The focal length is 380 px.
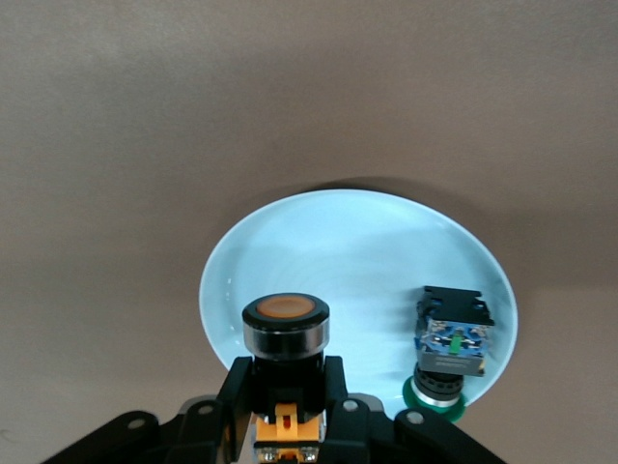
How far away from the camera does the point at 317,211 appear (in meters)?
0.20

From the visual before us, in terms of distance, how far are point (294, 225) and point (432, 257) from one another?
7.9 cm

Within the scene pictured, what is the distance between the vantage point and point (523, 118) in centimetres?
16.9

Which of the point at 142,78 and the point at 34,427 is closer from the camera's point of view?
the point at 142,78

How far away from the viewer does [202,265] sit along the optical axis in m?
0.24

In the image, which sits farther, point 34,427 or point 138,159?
point 34,427

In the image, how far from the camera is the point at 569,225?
0.19m

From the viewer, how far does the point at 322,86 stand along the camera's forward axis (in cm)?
17.7

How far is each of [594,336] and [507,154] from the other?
129 millimetres

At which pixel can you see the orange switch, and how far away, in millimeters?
(287, 330), 139 millimeters

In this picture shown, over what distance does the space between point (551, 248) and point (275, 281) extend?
15.5 cm

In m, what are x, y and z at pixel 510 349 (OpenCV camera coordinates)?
(0.110, 0.063, 0.207)

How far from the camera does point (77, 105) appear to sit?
0.20 m

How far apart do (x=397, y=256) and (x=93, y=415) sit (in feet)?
1.10

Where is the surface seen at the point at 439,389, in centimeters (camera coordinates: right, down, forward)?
(7.4, 8.9, 21.6)

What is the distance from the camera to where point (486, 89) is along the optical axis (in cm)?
16.6

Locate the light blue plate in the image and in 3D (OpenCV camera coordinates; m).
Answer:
(357,251), at (0.026, 0.009, 0.213)

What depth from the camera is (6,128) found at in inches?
8.55

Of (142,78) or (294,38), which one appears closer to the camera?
(294,38)
